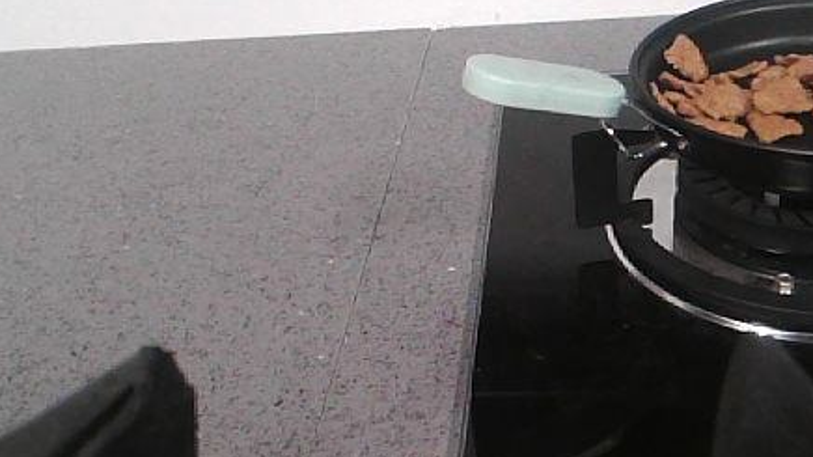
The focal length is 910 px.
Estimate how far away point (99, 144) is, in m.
0.58
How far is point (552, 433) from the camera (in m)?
0.34
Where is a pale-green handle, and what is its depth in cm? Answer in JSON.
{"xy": [521, 83], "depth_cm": 33.4}
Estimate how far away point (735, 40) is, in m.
0.45
